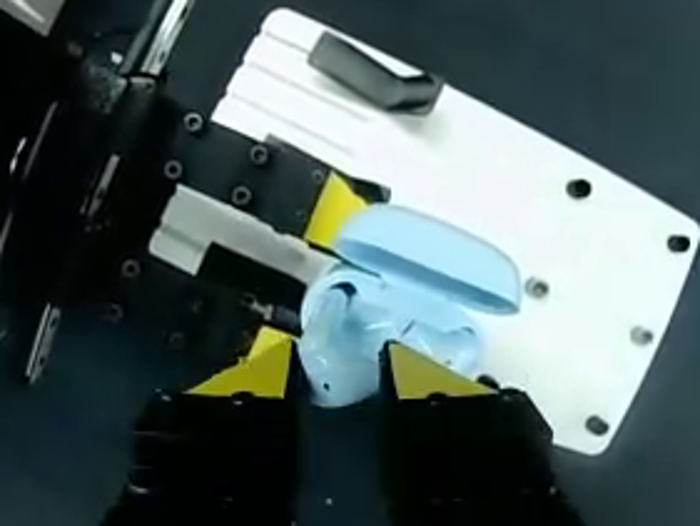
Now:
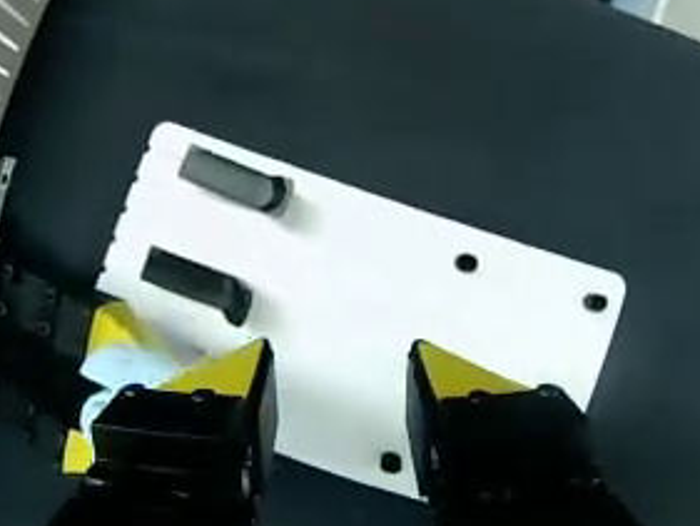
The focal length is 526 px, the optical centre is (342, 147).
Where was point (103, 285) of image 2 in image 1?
hidden
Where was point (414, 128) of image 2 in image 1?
[534, 54]
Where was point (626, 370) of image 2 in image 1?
[693, 314]
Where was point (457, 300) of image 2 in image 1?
[563, 223]
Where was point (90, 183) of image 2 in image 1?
[180, 65]
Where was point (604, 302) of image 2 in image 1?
[687, 245]
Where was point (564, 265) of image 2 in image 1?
[655, 206]
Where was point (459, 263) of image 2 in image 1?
[572, 188]
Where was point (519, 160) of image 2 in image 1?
[622, 102]
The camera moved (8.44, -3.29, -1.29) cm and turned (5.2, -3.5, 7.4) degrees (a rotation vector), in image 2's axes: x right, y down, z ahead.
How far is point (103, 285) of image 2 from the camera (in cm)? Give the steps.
Match in image 1: hidden, so can't triangulate
Depth ≈ 29.2 cm
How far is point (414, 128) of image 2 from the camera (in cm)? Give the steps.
Match in image 1: (534, 54)
Lens distortion: too large to triangulate
Depth ≈ 30.7 cm
